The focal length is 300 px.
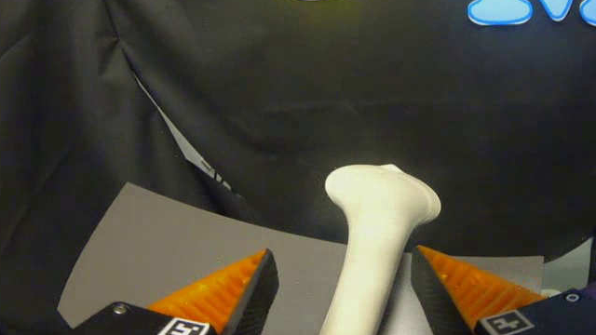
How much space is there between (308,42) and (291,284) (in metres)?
0.530

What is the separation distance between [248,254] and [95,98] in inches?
28.89

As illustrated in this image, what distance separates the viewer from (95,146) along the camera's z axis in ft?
2.461

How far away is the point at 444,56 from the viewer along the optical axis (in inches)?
18.47

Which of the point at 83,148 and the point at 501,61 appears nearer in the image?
the point at 501,61

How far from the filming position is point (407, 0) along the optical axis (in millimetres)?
432

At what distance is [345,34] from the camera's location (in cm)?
53.9

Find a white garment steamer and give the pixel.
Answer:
(376, 208)

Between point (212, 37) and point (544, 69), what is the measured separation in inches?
27.63

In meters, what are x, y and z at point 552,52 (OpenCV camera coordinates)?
(0.432, -0.210, 0.349)

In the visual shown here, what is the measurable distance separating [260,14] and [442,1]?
369mm

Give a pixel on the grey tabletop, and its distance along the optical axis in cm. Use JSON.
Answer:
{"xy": [152, 245], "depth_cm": 33.0}

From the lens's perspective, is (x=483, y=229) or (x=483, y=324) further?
(x=483, y=229)

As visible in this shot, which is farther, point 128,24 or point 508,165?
point 128,24

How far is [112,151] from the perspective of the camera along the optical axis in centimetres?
78.7

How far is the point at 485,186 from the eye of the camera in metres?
0.625

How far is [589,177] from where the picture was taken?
0.491m

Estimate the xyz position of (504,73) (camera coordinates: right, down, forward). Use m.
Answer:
(0.365, -0.183, 0.427)

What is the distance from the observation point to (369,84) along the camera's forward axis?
1.949 ft
